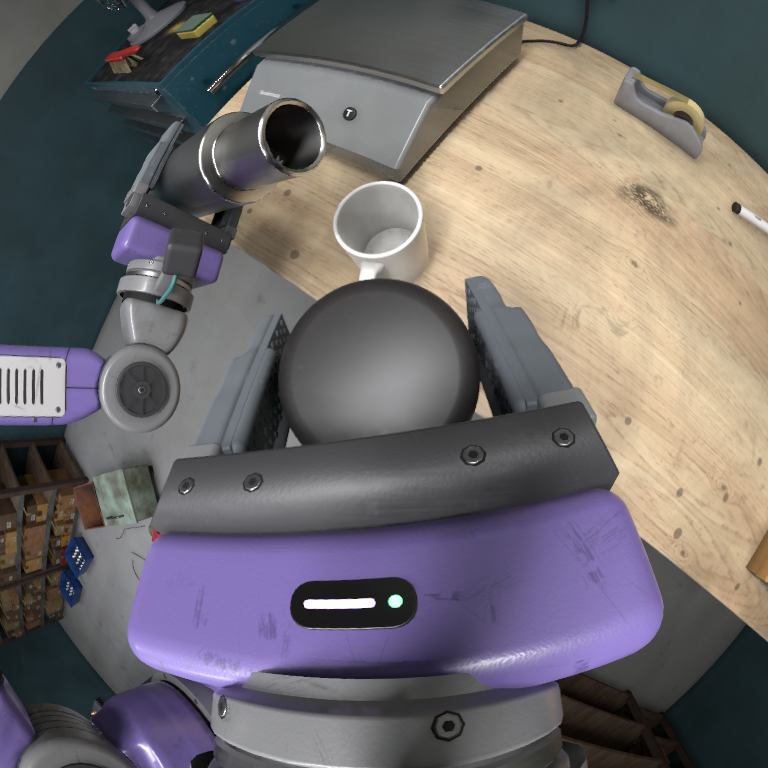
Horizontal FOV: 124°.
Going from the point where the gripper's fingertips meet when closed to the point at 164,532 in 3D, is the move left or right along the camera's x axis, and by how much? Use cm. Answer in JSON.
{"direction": "left", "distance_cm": 4.5}

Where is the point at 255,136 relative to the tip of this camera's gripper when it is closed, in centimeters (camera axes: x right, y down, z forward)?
(-7.1, -11.5, 0.8)

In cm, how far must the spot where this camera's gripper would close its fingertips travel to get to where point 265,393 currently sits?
5.9

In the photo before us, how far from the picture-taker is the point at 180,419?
147.2 centimetres

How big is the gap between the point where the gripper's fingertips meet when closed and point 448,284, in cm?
23.8

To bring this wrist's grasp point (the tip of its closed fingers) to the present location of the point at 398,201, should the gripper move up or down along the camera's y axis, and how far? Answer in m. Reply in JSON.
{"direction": "up", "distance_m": 0.149}

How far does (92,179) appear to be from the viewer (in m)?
1.066

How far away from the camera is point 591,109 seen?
0.333 metres

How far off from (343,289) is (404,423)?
4.9cm

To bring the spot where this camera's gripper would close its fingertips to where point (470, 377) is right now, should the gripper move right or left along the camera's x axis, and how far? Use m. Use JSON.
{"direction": "right", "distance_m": 0.030}

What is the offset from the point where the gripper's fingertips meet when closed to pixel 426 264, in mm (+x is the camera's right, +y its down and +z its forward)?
(48, -100, 209)

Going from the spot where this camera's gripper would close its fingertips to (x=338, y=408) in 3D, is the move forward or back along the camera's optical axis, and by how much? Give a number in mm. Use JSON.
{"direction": "back", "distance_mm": 41}

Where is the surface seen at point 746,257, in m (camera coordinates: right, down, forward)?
(0.504, -0.176, 0.281)

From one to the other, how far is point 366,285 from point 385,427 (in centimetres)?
4.7

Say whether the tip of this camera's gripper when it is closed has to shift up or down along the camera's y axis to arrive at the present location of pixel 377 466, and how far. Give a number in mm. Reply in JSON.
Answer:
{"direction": "down", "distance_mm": 42}

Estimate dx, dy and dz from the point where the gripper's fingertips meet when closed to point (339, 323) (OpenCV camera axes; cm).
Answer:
(-1.2, 0.7, -3.8)

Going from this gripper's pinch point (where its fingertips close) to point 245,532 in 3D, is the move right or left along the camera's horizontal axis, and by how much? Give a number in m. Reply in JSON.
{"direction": "left", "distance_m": 0.023}

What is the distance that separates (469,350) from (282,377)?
62 mm

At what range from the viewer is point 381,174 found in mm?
371

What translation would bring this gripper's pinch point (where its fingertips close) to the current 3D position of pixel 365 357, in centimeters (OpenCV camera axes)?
(-0.3, 1.9, -4.1)
